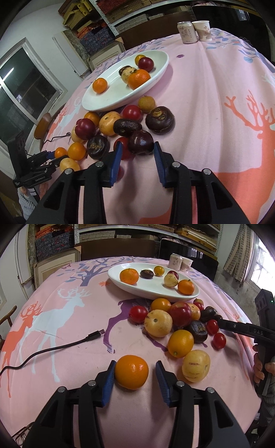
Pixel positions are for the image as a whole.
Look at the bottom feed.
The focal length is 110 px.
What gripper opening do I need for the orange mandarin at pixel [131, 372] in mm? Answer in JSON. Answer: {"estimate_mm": 35}
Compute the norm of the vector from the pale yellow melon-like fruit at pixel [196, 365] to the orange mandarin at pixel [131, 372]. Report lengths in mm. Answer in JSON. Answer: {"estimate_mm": 70}
